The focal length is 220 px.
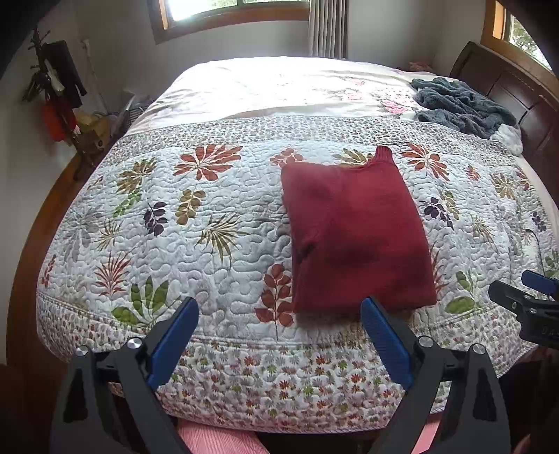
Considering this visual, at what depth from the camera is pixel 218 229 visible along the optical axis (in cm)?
36.0

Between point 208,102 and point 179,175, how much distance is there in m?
0.491

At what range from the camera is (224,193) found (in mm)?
409

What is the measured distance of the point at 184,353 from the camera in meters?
0.249

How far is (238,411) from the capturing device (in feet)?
0.686

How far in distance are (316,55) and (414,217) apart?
67.97 inches

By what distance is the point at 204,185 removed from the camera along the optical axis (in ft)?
1.382

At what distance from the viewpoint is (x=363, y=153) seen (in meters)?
0.487

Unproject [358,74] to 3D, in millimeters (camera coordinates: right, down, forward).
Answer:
(422, -870, 841)

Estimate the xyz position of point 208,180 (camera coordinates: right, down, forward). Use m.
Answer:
(-0.153, -0.124, 0.431)

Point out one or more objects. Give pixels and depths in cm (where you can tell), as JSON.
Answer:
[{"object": "glossy dark wooden headboard", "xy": [517, 94]}, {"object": "red sweater", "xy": [353, 231]}, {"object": "quilt", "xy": [217, 224], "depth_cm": 36.7}]

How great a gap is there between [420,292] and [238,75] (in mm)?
1172

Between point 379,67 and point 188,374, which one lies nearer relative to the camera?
point 188,374

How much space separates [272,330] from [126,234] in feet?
1.076

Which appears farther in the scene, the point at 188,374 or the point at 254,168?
the point at 254,168

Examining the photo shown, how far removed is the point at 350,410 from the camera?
0.203 metres

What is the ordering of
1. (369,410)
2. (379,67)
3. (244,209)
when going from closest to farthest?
(369,410), (244,209), (379,67)

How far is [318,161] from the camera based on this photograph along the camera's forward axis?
0.456 m
